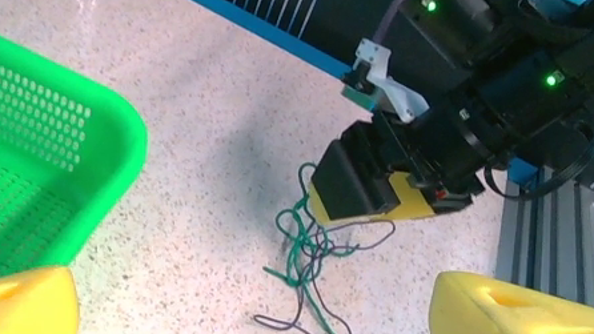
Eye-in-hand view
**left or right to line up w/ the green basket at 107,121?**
Pretty sure it's left.

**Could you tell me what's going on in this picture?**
A black robot arm with small green lights reaches down to a pale speckled surface, its yellow-tipped gripper right by a tangle of green and dark cords. Part of a bright green plastic container with holes in its side shows at the left. Two yellow fingertips of the gripper carrying the camera poke in at the bottom corners.

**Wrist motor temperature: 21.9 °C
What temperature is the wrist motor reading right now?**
21.9 °C

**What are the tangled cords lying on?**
The tangled cords are lying on a pale speckled surface.

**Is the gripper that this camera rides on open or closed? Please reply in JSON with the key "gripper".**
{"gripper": "open"}

